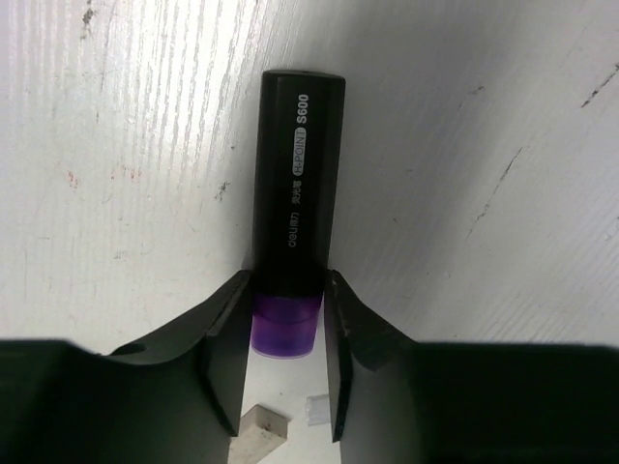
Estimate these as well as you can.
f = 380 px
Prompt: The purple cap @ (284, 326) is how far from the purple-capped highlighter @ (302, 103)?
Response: ~3.0 inches

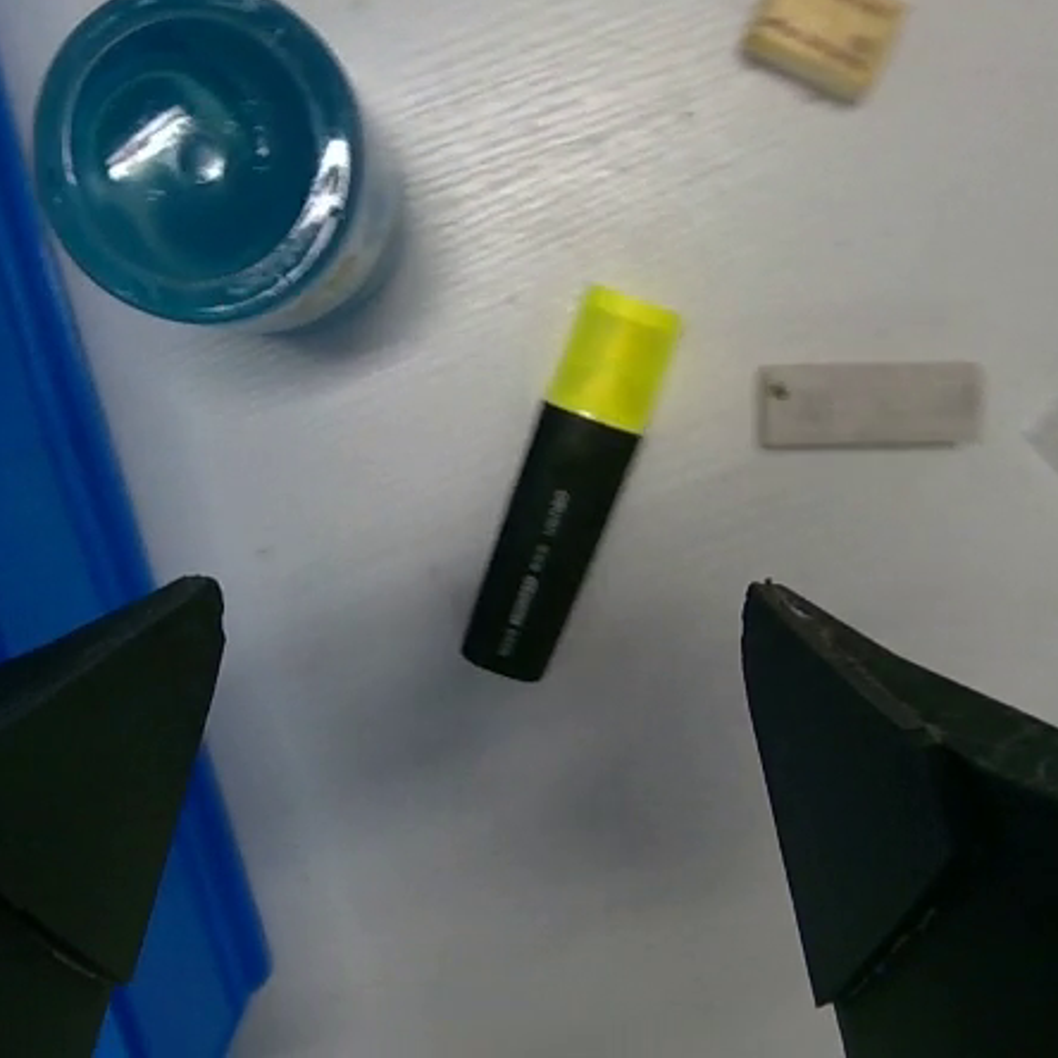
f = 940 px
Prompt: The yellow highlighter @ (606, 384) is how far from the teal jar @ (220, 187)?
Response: ~4.0 inches

